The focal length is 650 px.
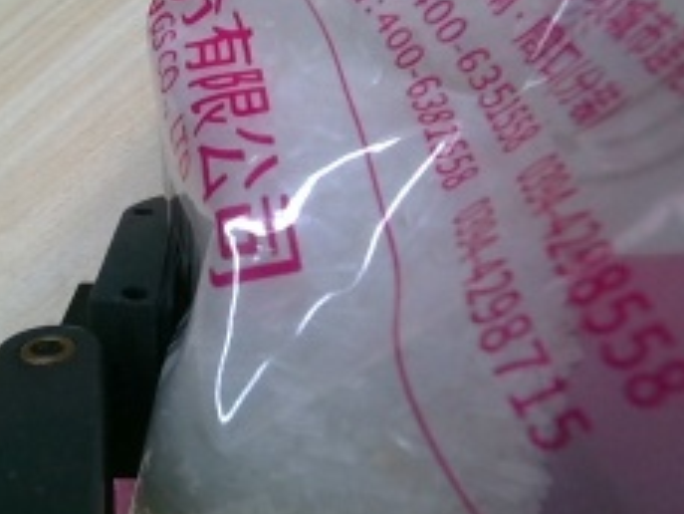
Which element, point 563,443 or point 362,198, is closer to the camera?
point 563,443

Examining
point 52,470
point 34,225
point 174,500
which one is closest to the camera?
point 52,470

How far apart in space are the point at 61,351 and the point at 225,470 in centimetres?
2.3

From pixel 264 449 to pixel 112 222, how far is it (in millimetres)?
75

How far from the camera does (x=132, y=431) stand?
0.077 metres

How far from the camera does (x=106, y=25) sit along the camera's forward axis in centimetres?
15.4

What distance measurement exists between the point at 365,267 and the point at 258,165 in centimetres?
2.1

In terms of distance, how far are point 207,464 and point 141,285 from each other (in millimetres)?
24

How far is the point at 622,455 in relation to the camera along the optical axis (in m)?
0.058

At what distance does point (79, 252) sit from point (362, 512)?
8.4cm

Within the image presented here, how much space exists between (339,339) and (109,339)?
2.8cm

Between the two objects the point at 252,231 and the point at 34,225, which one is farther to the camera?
the point at 34,225

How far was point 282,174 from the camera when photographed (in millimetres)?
83

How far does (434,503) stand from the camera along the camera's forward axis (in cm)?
6.4

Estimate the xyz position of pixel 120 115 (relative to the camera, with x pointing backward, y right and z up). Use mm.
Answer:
(-142, -50, 32)

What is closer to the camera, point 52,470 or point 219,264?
point 52,470

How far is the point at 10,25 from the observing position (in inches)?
5.93

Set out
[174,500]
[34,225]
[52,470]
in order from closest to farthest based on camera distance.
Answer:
[52,470] < [174,500] < [34,225]

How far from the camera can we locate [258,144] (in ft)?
0.281

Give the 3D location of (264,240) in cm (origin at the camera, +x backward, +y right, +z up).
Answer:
(-8.1, -1.0, 0.2)

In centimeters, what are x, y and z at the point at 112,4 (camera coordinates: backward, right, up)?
(-15.8, -5.8, 6.5)

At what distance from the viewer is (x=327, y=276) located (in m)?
0.078

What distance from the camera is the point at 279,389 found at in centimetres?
7.2
